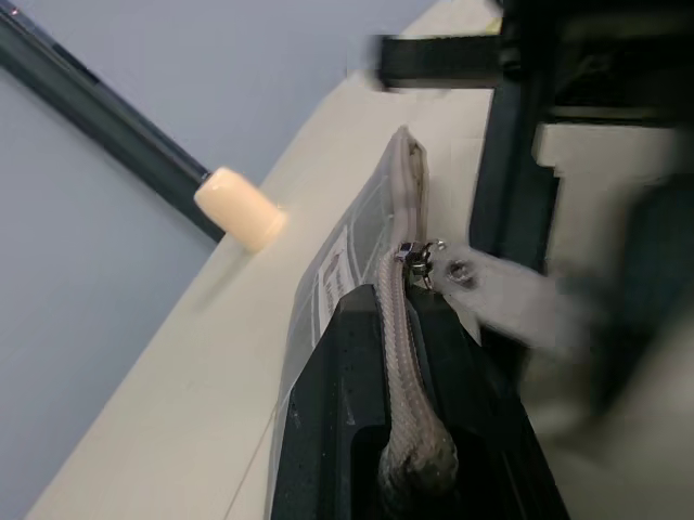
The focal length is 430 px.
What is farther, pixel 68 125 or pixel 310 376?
pixel 68 125

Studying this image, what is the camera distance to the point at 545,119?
3.89 inches

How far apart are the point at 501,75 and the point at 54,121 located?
966mm

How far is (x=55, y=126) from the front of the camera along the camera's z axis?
0.819 metres

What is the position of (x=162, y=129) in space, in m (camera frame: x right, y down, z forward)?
(-0.390, -0.278, 0.894)

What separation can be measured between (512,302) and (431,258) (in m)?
0.018

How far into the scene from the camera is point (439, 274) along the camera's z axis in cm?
8.7

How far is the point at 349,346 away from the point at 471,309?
0.093ft

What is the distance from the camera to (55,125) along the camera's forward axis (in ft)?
2.690

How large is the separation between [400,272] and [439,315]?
0.015 m

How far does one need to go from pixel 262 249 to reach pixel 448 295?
1.378ft

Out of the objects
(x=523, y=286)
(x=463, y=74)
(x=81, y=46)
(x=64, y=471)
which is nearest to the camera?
(x=523, y=286)

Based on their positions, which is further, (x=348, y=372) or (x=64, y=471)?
(x=64, y=471)

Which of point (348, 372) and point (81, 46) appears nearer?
point (348, 372)

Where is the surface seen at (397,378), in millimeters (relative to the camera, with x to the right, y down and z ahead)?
(7, 17, 63)

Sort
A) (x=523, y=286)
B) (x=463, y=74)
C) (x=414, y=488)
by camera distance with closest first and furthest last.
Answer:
(x=414, y=488) < (x=523, y=286) < (x=463, y=74)

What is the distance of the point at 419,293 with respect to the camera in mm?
81

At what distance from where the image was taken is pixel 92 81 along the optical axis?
797 millimetres

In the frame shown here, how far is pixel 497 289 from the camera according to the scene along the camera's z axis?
0.086 meters

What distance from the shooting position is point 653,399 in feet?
0.349

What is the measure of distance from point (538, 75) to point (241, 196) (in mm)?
409

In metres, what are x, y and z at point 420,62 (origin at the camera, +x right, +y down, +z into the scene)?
(0.021, -0.057, 0.122)

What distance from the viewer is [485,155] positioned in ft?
0.338
